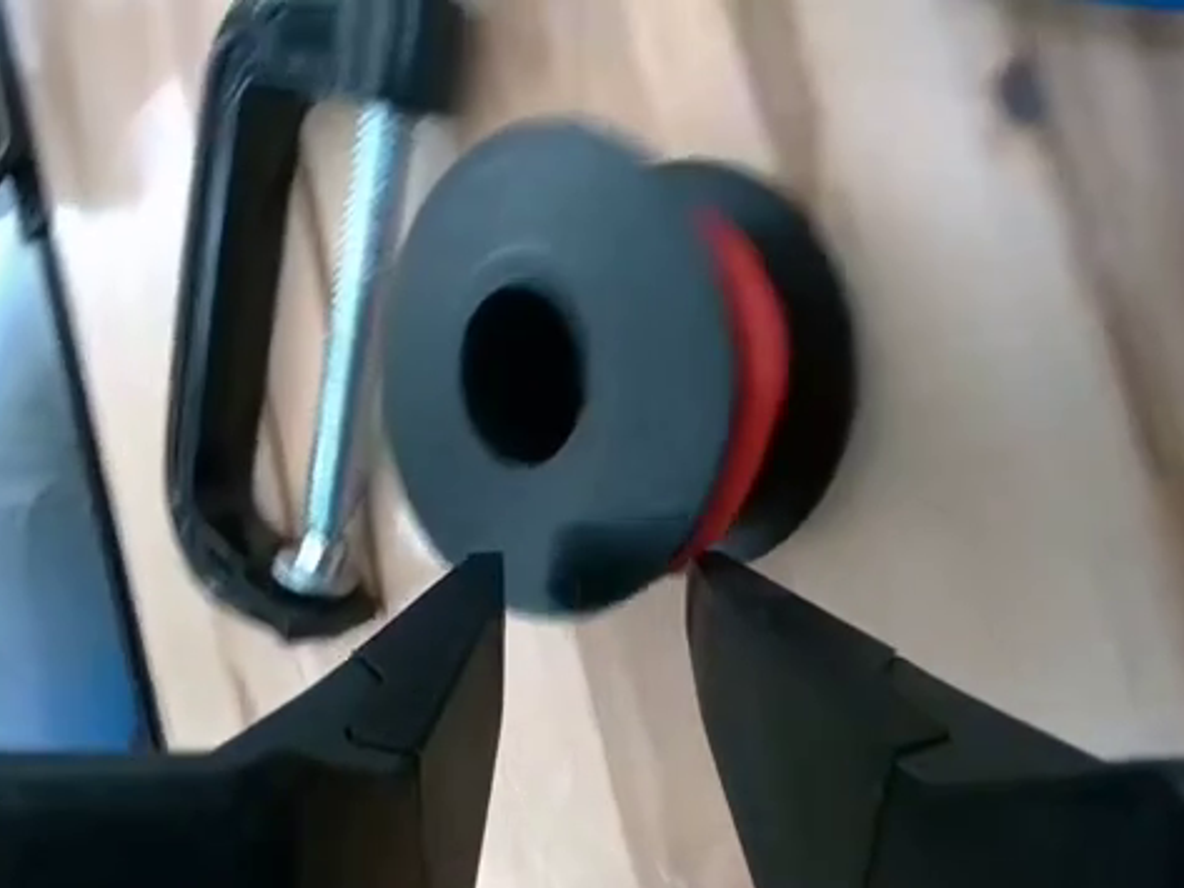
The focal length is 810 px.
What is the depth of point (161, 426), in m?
0.253
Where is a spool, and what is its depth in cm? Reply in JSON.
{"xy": [619, 351], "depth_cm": 10.4}
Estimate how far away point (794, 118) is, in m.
0.119
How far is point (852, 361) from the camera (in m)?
0.119
